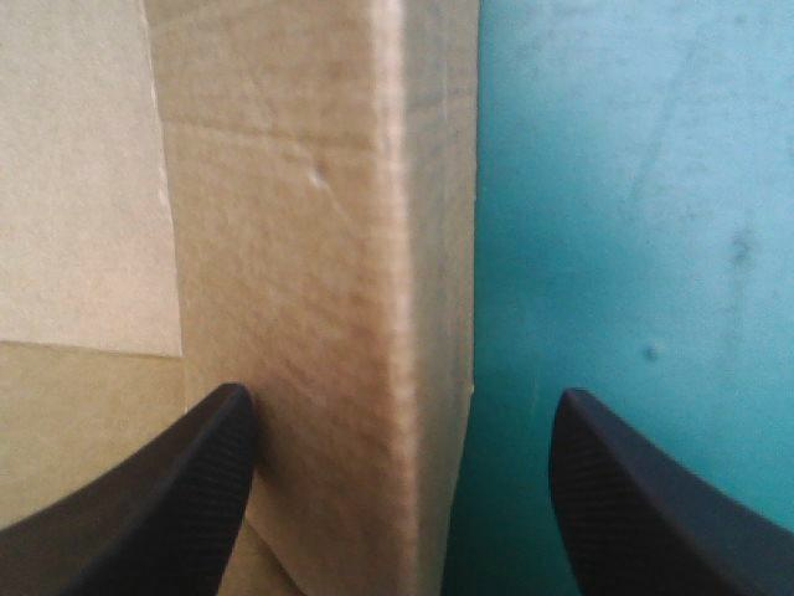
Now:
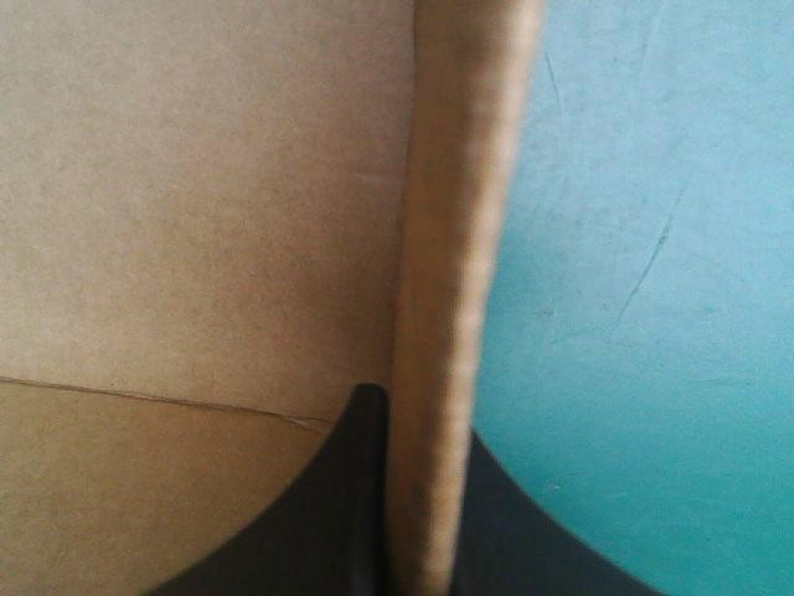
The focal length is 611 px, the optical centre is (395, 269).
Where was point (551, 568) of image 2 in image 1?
on the gripper
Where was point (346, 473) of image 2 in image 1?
on the gripper
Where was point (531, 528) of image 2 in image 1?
on the gripper
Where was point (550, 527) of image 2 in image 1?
on the gripper
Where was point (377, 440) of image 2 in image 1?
on the gripper
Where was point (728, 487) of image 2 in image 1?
out of view
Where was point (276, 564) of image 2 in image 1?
on the gripper
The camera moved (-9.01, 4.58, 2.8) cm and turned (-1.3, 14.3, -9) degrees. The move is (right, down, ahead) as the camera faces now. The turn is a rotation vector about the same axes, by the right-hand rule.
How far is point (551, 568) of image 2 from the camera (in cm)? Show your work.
In image 1: it moves with the camera, so can't triangulate
Depth: about 6.5 cm
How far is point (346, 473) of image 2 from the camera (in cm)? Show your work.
In image 1: it moves with the camera, so can't triangulate
Depth: about 8.5 cm
